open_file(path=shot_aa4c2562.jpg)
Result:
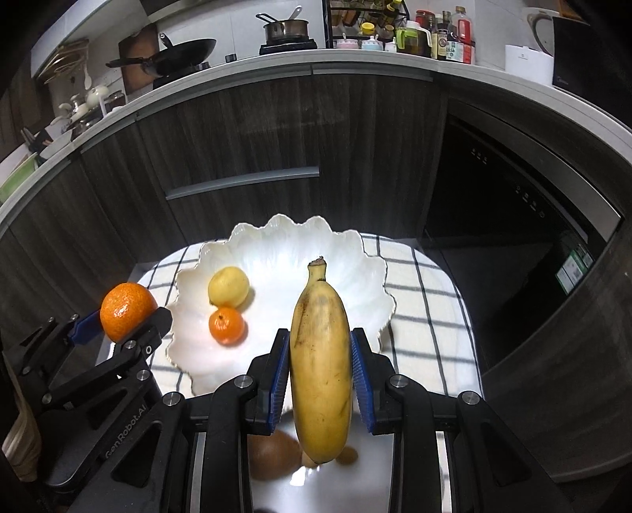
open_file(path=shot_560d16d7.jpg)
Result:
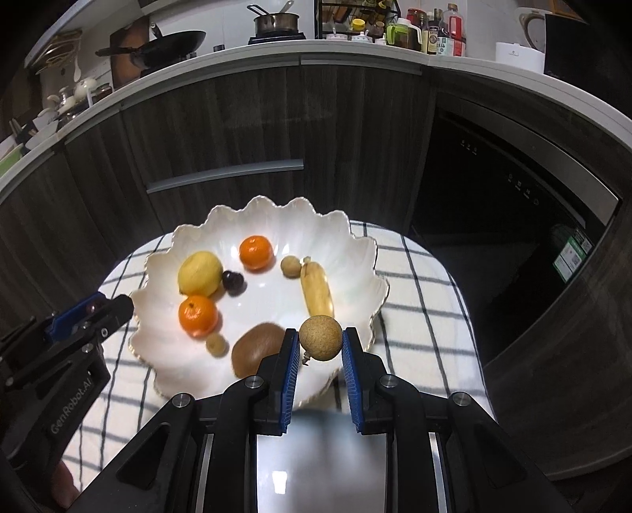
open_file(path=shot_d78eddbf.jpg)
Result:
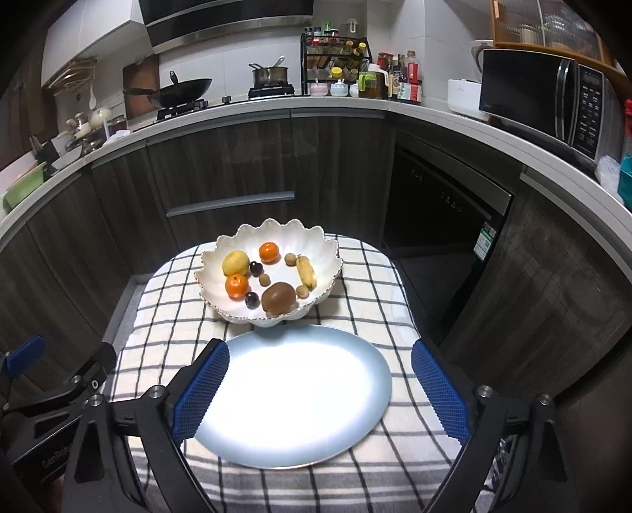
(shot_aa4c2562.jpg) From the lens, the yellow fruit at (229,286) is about 11.9 in away.
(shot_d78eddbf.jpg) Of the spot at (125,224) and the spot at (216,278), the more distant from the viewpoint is the spot at (125,224).
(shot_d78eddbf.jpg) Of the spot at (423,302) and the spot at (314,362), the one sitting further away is the spot at (423,302).
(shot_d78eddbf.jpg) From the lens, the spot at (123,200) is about 31.9 in away.
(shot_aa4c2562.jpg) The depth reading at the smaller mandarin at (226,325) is 11.1 in.
